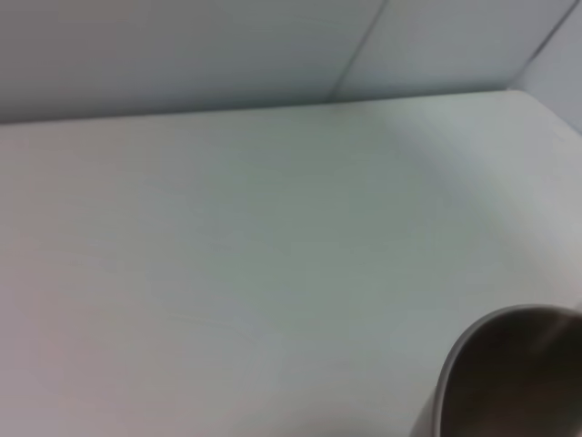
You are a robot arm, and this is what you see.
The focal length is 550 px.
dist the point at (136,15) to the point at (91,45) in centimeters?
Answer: ~3.6 cm
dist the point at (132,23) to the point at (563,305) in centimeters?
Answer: ~38.7 cm
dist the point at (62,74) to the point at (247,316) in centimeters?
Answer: ~20.5 cm
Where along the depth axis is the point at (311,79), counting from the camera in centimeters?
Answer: Around 51.5 cm.
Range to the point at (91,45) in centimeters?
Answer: 36.6 cm from the camera.
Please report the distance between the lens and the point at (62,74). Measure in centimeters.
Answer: Roughly 37.1 cm.
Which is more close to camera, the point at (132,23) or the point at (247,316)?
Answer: Closer: the point at (247,316)
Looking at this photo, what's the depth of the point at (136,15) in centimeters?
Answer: 36.6 cm.
